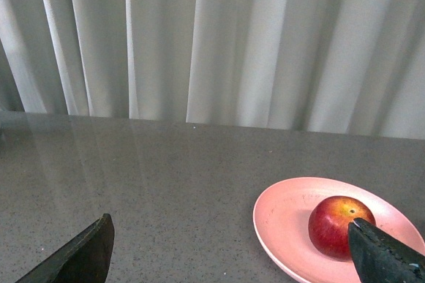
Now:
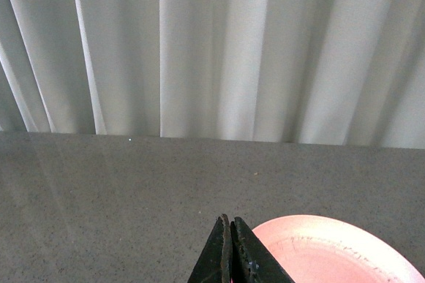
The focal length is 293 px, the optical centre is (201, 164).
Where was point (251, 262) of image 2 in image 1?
on the gripper
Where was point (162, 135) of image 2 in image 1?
[187, 121]
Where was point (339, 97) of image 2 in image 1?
[343, 90]
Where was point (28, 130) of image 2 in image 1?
[70, 113]
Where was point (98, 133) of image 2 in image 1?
[131, 117]
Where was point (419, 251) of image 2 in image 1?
[407, 209]
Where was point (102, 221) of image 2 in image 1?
[144, 180]
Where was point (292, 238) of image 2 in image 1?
[303, 195]
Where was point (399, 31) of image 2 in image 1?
[395, 34]
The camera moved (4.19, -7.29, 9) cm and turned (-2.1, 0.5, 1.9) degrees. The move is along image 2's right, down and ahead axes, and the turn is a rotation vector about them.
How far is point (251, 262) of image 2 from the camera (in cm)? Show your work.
Same point in image 1: it moves with the camera, so can't triangulate
Depth by eye ≈ 7.5 cm
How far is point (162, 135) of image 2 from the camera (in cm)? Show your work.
Same point in image 1: (187, 121)
Lens distortion: small
With the camera's turn undone = (187, 121) rotated by (2.1, -0.5, -1.9) degrees = (183, 110)
Parallax in y = 110 - 135 = -25 px
Pixels from centre = 110 - 164 = -54 px
Depth = (focal length · move down - pixels from centre · move ahead) / parallax = (293 · (-7.29) - (-54) · 9) / (-25) = (-2135.97 - (-486)) / (-25) = -1649.97 / (-25) = 66.0 cm
